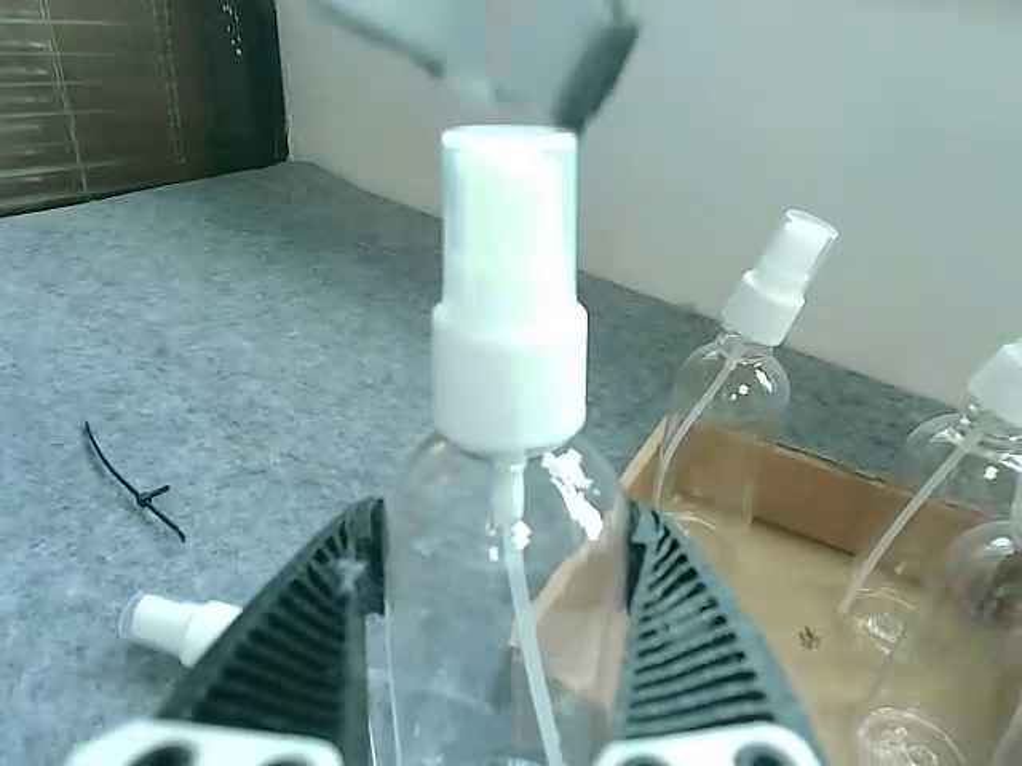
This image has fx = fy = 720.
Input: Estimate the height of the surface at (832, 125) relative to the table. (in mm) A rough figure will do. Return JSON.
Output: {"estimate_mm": 135}
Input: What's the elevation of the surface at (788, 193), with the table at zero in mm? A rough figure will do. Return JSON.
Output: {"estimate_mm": 92}
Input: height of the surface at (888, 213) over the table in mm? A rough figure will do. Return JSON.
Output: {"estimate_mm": 95}
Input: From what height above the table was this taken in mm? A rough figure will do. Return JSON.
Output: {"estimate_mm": 220}
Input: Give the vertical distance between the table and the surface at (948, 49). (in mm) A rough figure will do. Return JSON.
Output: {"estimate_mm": 181}
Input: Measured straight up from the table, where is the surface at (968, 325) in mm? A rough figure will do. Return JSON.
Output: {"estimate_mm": 47}
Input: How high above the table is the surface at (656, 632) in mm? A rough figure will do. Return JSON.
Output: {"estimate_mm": 143}
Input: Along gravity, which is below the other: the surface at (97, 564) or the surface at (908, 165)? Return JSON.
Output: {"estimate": "surface at (97, 564)"}
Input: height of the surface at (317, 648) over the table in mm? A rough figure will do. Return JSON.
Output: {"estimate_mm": 141}
